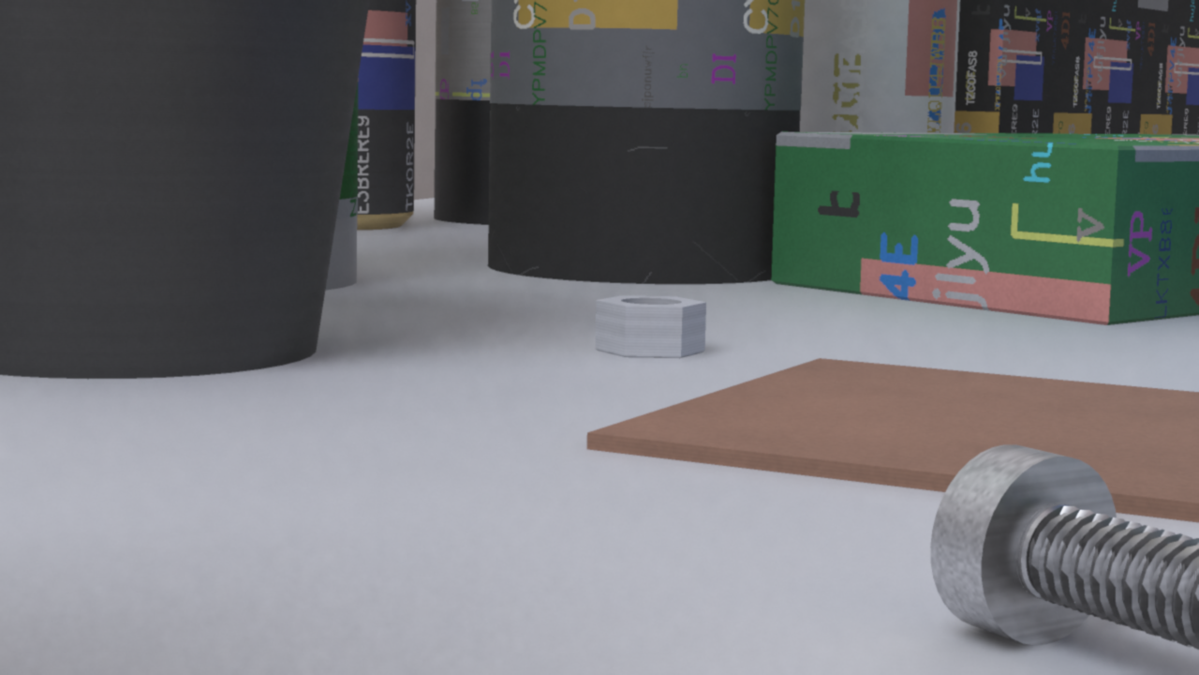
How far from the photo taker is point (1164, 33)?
65.4 centimetres

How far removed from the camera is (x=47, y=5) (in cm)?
25.7

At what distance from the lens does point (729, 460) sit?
21.8 centimetres

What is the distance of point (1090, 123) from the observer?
0.609 m

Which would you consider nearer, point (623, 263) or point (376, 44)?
point (623, 263)

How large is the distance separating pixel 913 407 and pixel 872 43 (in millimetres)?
273

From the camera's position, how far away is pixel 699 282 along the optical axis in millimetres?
430

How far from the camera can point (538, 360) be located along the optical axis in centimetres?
30.2

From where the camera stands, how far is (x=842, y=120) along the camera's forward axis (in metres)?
0.511

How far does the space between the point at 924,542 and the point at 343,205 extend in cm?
24.1

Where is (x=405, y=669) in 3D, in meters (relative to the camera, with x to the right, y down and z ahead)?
(-0.014, 0.025, 0.139)

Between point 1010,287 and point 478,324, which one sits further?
point 1010,287

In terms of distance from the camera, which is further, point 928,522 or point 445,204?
point 445,204

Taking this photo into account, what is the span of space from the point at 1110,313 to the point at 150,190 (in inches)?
7.59

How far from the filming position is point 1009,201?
382 millimetres

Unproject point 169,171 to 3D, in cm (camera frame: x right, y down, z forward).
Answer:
(-6.1, -2.4, 26.7)

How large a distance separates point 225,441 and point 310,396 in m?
0.035
